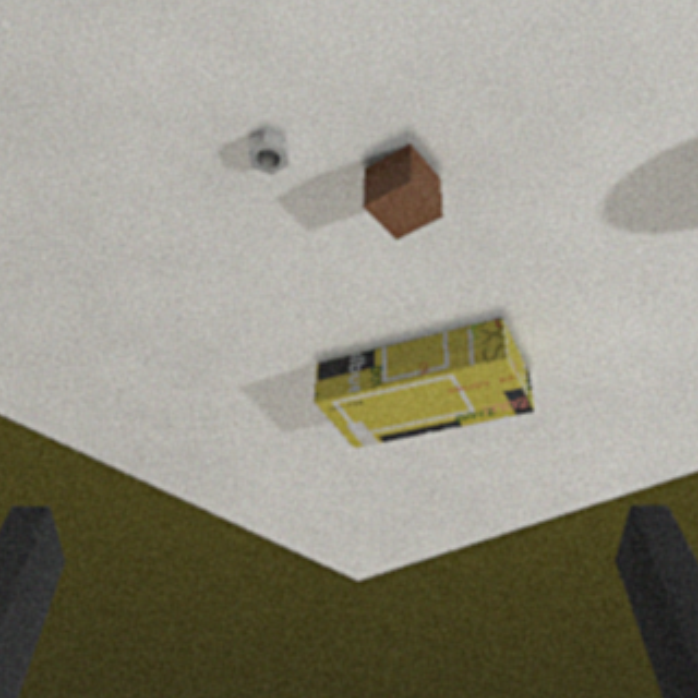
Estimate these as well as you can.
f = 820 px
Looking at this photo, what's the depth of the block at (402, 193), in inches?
about 11 inches
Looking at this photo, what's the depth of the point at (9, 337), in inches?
about 15 inches
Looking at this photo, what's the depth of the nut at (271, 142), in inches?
about 11 inches
